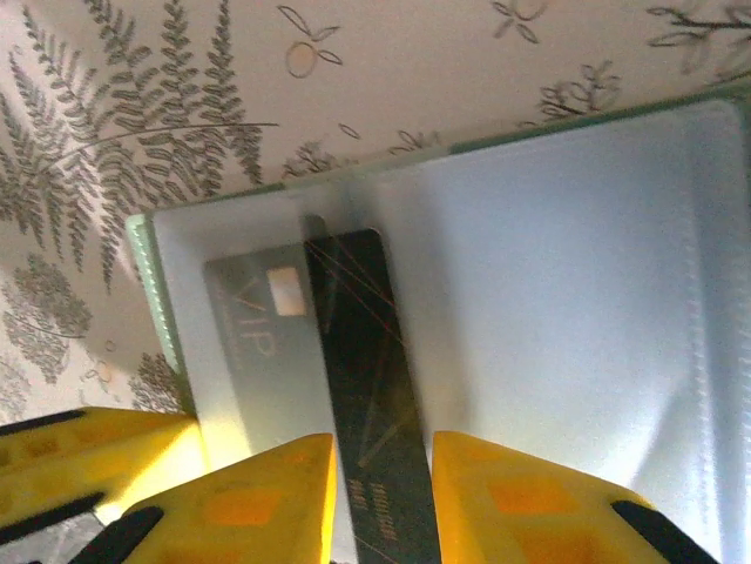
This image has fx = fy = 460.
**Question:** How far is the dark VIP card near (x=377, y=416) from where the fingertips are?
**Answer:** ~16 mm

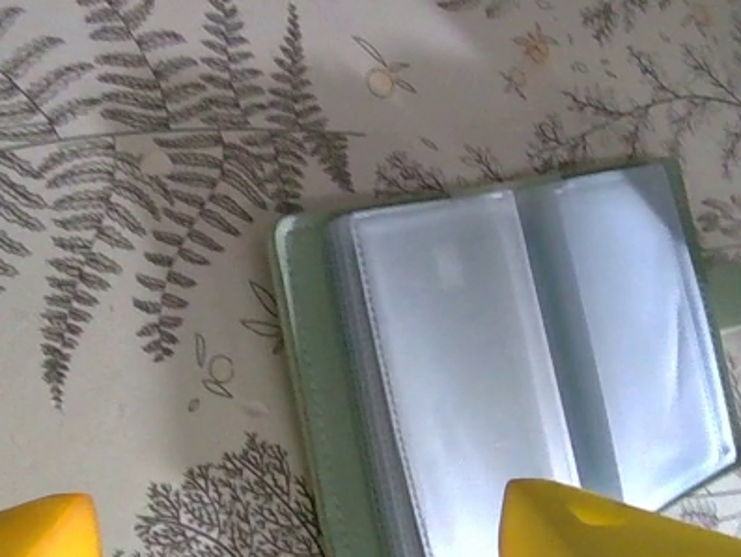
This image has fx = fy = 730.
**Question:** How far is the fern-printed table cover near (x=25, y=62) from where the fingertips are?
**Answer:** ~108 mm

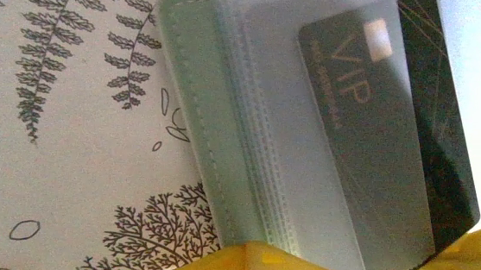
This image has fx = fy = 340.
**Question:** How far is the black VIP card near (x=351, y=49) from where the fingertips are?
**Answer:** ~67 mm

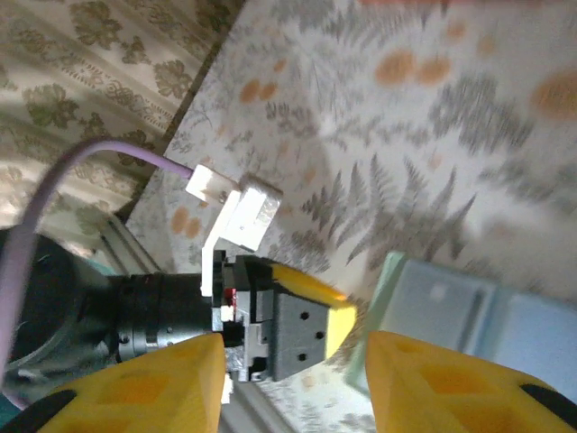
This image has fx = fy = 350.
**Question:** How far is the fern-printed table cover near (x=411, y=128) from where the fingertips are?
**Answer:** ~259 mm

